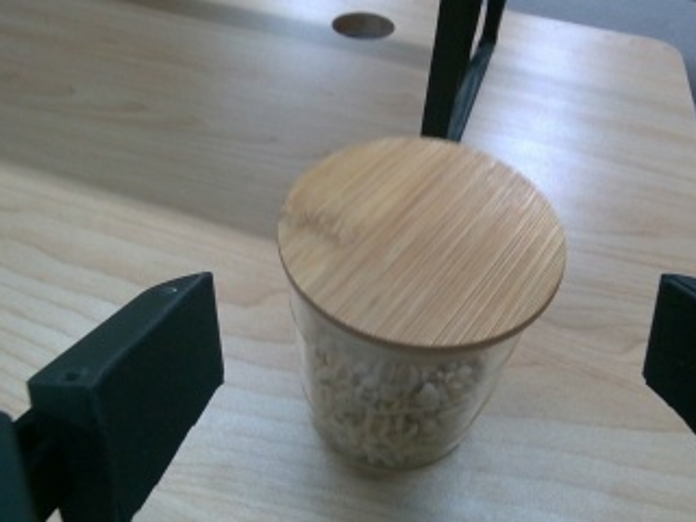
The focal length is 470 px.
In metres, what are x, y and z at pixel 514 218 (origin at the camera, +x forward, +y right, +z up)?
(0.103, 0.037, 0.009)

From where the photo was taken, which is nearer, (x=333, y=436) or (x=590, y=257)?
(x=333, y=436)

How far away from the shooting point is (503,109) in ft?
0.906

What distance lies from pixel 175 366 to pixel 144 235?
0.475 ft

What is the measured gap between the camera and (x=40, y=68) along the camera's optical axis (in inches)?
11.62

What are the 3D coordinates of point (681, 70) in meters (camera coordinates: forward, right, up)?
(0.312, 0.236, 0.135)

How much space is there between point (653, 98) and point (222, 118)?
0.878 ft

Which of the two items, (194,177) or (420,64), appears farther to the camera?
(420,64)

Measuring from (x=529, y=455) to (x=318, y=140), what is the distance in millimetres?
181

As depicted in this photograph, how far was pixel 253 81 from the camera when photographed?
290 mm

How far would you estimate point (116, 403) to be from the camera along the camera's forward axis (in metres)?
0.064

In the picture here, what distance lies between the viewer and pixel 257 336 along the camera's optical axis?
0.175 m

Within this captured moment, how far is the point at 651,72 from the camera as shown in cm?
31.0

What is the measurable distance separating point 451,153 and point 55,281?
6.28 inches

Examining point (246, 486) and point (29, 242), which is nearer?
point (246, 486)

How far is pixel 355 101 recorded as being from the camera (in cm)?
27.8

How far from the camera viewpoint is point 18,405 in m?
0.159

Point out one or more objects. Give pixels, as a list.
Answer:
- short glass jar (412, 327)
